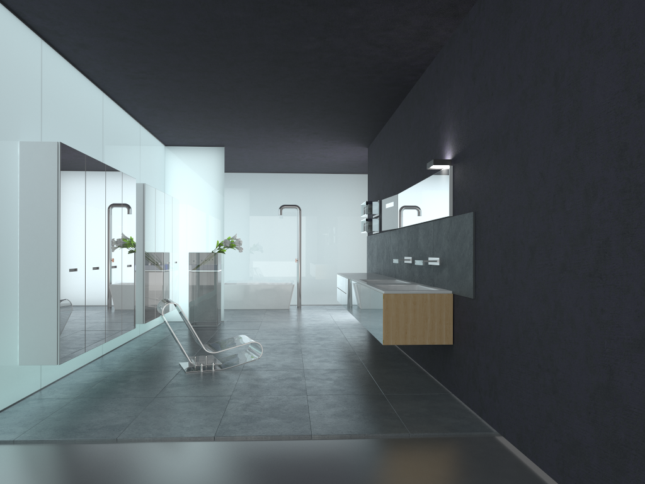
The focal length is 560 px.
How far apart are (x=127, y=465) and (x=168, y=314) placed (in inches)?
327

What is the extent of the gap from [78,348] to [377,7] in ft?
15.3

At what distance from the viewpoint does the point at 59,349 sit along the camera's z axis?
18.2 ft

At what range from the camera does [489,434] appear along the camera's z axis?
4.61 m

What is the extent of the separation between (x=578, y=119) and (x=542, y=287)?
1.12 meters

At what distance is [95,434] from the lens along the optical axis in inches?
178

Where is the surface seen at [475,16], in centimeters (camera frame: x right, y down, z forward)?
(141, -220, 517)

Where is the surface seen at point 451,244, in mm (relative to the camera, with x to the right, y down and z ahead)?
(1348, -98, 5846)

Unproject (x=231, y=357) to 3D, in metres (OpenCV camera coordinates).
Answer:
(-1.24, 1.40, 7.59)

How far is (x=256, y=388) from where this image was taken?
19.9 feet

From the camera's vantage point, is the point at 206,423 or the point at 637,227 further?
the point at 206,423

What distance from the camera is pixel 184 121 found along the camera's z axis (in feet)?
32.1

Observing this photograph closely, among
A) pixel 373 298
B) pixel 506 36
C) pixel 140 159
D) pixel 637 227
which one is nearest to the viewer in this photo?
pixel 637 227

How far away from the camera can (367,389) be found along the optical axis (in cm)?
606

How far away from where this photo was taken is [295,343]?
29.9ft

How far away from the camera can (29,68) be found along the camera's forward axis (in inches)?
226

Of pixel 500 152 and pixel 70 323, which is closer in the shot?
pixel 500 152

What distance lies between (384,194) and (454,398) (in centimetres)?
508

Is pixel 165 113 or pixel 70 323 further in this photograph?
pixel 165 113

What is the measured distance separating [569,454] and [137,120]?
28.3 feet

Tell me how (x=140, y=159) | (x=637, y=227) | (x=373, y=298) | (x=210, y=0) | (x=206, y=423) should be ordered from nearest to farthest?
(x=637, y=227)
(x=206, y=423)
(x=210, y=0)
(x=373, y=298)
(x=140, y=159)

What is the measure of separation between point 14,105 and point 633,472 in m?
5.83

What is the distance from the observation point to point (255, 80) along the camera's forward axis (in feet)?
24.5
